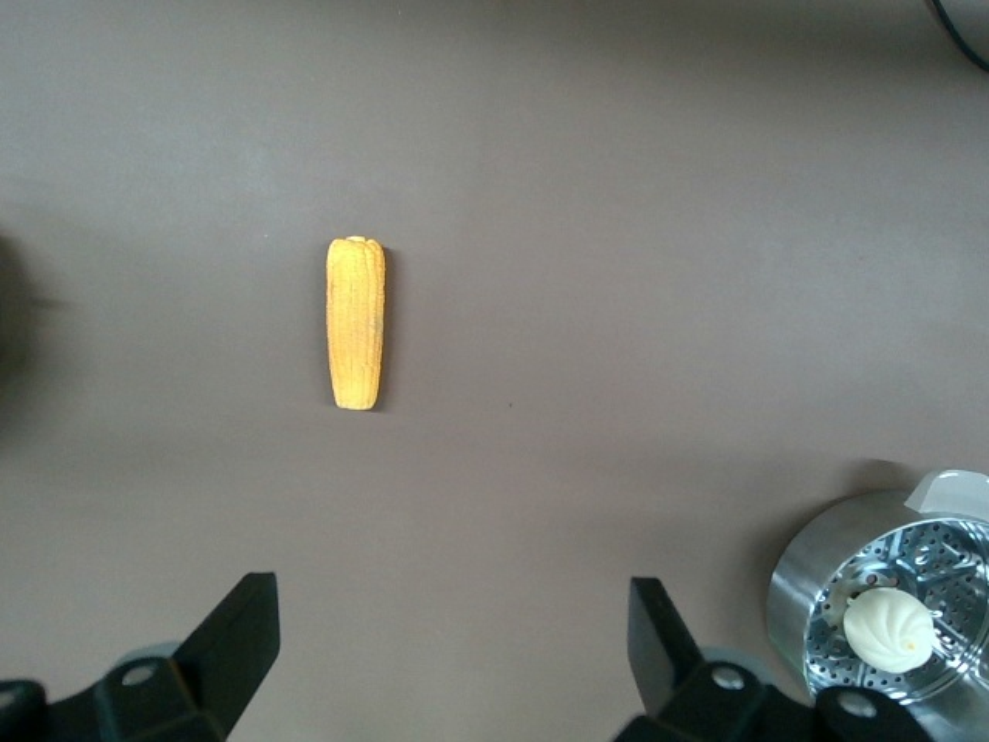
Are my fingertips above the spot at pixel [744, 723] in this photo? yes
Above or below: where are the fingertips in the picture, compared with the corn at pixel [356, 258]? below
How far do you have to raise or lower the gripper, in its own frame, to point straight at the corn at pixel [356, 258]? 117 mm up
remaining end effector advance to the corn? 373 mm
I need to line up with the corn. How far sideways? 109 mm to the left
